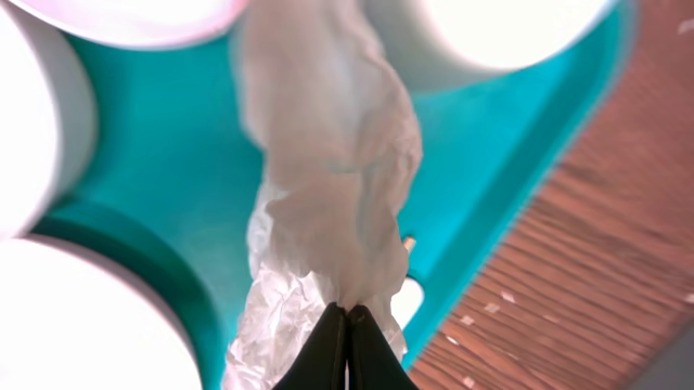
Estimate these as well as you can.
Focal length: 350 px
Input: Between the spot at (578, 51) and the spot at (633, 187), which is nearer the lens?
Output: spot at (578, 51)
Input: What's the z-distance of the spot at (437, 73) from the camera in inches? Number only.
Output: 6.5
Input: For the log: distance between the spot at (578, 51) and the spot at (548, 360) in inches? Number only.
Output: 7.6
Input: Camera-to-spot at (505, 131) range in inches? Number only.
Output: 7.0
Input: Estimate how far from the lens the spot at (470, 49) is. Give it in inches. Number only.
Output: 6.5
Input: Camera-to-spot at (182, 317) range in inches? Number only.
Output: 7.7
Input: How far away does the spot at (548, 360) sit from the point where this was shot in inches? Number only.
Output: 9.2
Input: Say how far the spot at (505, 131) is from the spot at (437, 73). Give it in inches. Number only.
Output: 1.9
